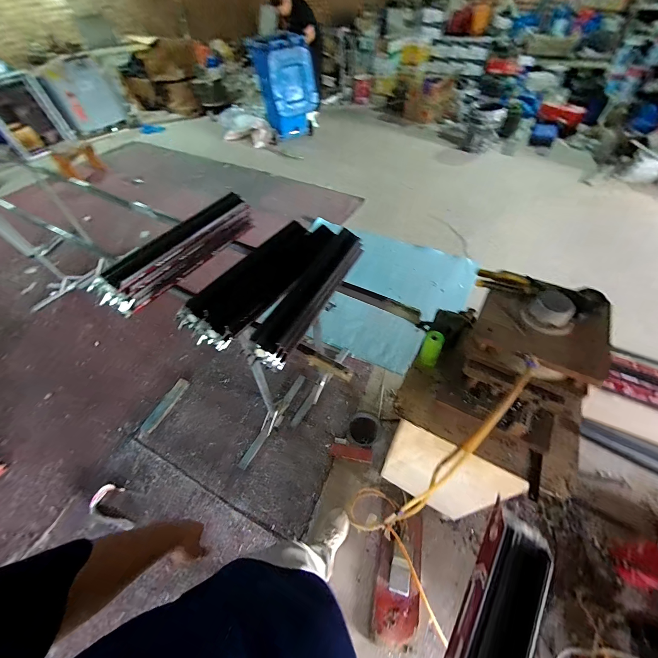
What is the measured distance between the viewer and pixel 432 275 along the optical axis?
234.9 cm

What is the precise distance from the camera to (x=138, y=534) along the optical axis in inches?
18.96

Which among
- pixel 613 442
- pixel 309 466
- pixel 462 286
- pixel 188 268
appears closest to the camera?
pixel 188 268

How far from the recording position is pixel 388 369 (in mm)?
1860

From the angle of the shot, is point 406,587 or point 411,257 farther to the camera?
point 411,257

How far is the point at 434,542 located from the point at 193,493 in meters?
1.19

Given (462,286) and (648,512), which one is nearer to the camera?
(648,512)

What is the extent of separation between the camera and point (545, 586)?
0.47 metres

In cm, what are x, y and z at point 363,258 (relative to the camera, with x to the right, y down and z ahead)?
(28.9, -59.6, 247.0)

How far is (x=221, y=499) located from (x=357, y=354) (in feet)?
3.64

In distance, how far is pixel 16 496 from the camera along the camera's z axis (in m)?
1.60

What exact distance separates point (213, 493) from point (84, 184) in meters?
1.84

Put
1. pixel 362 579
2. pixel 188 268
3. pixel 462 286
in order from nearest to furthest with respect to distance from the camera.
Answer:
pixel 188 268 < pixel 362 579 < pixel 462 286

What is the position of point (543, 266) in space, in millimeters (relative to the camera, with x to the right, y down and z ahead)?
(1714, -495, 2333)

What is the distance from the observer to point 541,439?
66.0 cm

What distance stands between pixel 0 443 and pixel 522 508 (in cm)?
288.5

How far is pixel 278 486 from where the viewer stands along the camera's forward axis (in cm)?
147.3

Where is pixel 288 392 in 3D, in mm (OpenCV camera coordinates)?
(-241, 385, 1759)

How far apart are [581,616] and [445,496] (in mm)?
544

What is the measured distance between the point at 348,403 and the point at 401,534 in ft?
2.19

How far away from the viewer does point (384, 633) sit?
1.12 meters

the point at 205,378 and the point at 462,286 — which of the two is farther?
the point at 462,286

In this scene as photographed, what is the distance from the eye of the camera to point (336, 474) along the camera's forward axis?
1433 millimetres
